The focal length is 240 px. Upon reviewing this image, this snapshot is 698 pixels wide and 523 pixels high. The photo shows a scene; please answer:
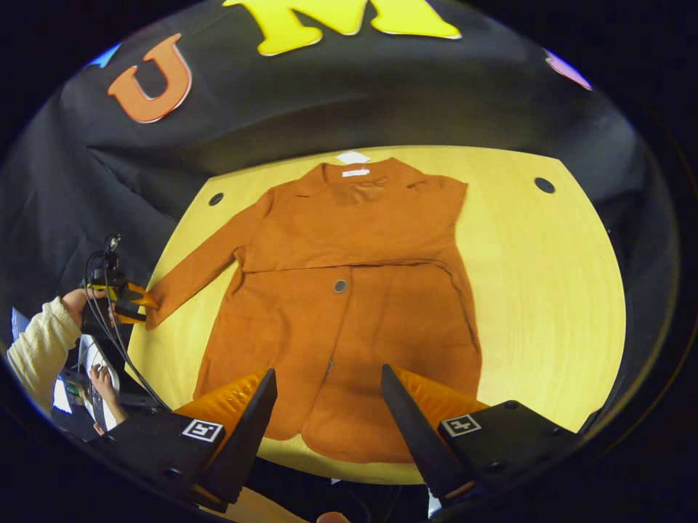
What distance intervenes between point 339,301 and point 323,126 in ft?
1.475

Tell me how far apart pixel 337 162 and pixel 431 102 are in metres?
0.298

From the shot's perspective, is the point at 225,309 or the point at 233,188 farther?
the point at 233,188

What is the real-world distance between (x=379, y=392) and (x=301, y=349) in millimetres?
128

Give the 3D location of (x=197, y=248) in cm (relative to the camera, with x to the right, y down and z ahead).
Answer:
(-37.3, -3.8, 48.8)

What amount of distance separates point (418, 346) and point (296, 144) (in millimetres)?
588

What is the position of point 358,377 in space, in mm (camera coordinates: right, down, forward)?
(16, 167, 264)

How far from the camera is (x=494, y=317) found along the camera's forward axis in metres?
0.273

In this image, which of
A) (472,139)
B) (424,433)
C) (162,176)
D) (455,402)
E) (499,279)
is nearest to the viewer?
(424,433)

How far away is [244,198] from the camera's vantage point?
0.567m

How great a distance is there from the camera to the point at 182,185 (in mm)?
654

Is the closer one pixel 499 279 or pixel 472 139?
pixel 499 279

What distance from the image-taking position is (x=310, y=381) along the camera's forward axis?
27.0cm

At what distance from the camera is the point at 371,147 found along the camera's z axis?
55.1cm

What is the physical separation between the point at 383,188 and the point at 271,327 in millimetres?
356

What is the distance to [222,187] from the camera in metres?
0.647

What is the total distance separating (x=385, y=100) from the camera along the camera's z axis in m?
0.368

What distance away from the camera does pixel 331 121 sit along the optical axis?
1.456ft

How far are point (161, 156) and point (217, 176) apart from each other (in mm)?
243

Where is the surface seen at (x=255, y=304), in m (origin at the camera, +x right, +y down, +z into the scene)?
(-0.151, 0.080, 0.350)

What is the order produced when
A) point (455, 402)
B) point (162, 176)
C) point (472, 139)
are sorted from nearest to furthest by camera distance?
point (455, 402) → point (472, 139) → point (162, 176)

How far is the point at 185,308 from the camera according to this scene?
413mm

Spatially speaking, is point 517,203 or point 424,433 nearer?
point 424,433
